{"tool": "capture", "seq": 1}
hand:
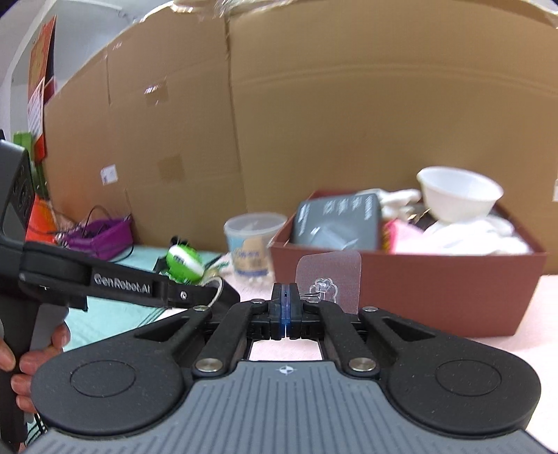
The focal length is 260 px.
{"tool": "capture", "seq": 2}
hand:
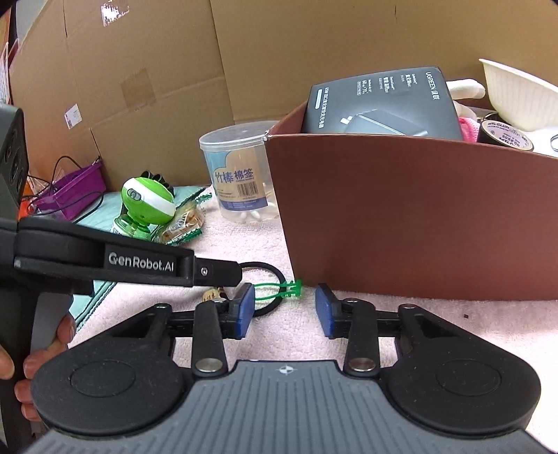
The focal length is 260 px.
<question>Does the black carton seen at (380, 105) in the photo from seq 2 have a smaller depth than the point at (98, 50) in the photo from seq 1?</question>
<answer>yes</answer>
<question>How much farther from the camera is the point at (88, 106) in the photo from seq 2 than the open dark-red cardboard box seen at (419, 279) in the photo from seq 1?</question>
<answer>15.6 cm</answer>
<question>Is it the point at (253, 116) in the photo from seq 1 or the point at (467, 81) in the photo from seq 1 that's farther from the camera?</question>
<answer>the point at (253, 116) in the photo from seq 1</answer>
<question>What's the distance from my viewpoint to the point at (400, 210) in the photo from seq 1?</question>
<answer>29.9 cm</answer>
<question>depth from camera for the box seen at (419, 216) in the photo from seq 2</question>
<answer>11.5 cm</answer>
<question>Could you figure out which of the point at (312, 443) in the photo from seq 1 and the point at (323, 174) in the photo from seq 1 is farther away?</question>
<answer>the point at (323, 174) in the photo from seq 1</answer>
